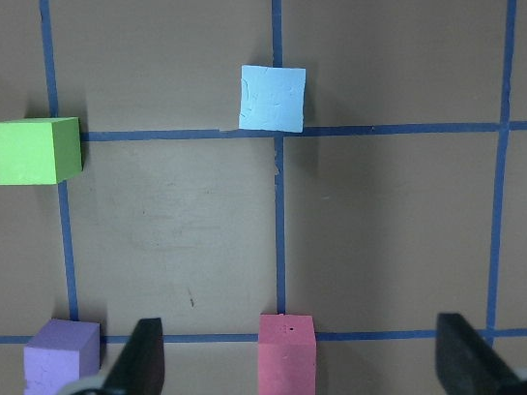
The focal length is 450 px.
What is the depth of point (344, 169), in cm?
49.0
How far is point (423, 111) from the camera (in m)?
0.478
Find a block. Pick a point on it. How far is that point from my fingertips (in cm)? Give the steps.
Where the fingertips would meet: at (296, 325), depth ≈ 16.0 cm
Block: at (37, 152), depth ≈ 43.0 cm
Forward = object depth − fingertip depth = 43.0 − 16.0 = 27.0 cm
Right of the fingertips ≈ -22.8 cm
Down from the fingertips ≈ -6.9 cm
Straight-line distance = √(forward² + right² + down²) = √(27.0² + (-22.8)² + (-6.9)²) = 36.0 cm
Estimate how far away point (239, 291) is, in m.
0.515
